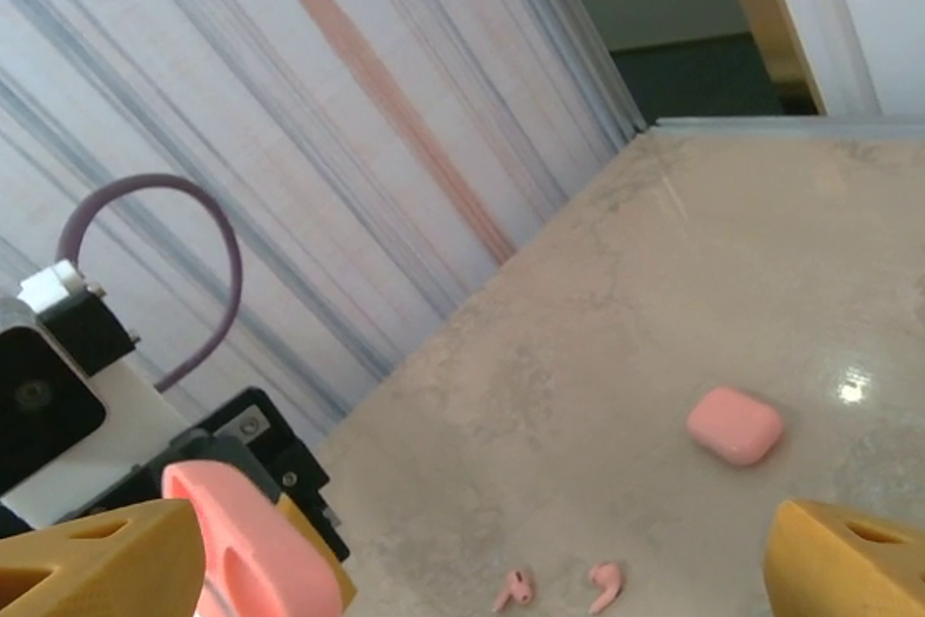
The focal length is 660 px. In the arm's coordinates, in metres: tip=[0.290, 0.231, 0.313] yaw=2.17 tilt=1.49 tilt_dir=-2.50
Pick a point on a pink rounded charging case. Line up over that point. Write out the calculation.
Pink rounded charging case: pixel (270, 602)
Where the gripper would land: below the picture
Gap right in the picture: about -0.042 m
Gap up in the picture: about 0.004 m
Picture right, in the arm's axes = (cos(yaw), sin(yaw)) = (cos(2.17), sin(2.17)) = (-0.564, 0.826)
Picture up, in the arm's axes = (-sin(yaw), cos(yaw)) = (-0.826, -0.564)
Move = gap right * picture right + gap up * picture up = -0.042 * (-0.564, 0.826) + 0.004 * (-0.826, -0.564) = (0.020, -0.037) m
New position = tip + move = (0.290, 0.231) + (0.020, -0.037) = (0.310, 0.194) m
Distance to move = sqrt(0.020^2 + (-0.037)^2) = 0.042 m
Lined up before the move (within 0.02 m)? 0.042 >= 0.02, so no
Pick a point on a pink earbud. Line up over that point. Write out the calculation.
Pink earbud: pixel (606, 574)
Where the gripper would land: below the picture
Gap right in the picture: about -0.089 m
Gap up in the picture: about 0.195 m
Picture right, in the arm's axes = (cos(yaw), sin(yaw)) = (cos(2.17), sin(2.17)) = (-0.564, 0.826)
Picture up, in the arm's axes = (-sin(yaw), cos(yaw)) = (-0.826, -0.564)
Move = gap right * picture right + gap up * picture up = -0.089 * (-0.564, 0.826) + 0.195 * (-0.826, -0.564) = (-0.111, -0.183) m
New position = tip + move = (0.290, 0.231) + (-0.111, -0.183) = (0.179, 0.048) m
Distance to move = sqrt((-0.111)^2 + (-0.183)^2) = 0.214 m
Lined up before the move (within 0.02 m)? 0.214 >= 0.02, so no
